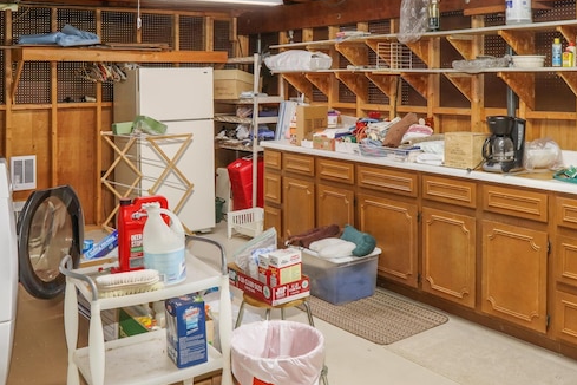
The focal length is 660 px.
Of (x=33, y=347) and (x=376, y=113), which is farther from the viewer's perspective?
(x=376, y=113)

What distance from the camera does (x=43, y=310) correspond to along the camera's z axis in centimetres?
386

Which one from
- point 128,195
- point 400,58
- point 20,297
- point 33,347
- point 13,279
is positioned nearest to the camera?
point 13,279

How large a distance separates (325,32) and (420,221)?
2.61 m

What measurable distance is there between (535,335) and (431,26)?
7.44 ft

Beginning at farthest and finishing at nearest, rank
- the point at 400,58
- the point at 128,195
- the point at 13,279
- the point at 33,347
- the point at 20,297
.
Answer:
the point at 128,195 > the point at 400,58 > the point at 20,297 > the point at 33,347 > the point at 13,279

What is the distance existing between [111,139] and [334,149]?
8.61ft

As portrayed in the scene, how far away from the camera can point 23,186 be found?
636cm

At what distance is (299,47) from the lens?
6263 mm

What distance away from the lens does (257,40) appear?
723 cm

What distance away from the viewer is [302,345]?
9.15ft

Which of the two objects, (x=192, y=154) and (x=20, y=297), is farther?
(x=192, y=154)

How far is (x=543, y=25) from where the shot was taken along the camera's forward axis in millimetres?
3814

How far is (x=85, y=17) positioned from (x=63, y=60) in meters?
0.67

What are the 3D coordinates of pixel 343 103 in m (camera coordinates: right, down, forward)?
(0.51, -0.82, 6.02)

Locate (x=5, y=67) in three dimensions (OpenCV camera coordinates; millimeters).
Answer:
(-2634, -1161, 6224)

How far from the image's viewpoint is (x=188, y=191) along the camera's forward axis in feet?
20.6

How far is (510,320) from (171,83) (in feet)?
12.7

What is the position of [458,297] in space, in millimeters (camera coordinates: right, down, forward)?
(1073, 659, 4104)

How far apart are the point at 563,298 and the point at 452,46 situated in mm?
2190

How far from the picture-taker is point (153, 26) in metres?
6.90

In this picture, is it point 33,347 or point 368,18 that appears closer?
point 33,347

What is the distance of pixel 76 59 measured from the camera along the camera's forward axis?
6.10 metres
